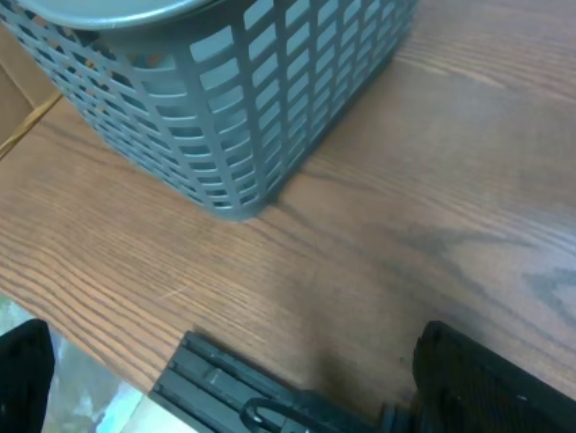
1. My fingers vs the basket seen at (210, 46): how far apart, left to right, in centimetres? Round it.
Approximately 1 cm left.
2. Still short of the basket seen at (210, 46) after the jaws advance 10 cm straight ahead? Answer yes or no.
Yes.
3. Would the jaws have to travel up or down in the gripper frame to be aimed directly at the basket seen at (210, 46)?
You'd move up.
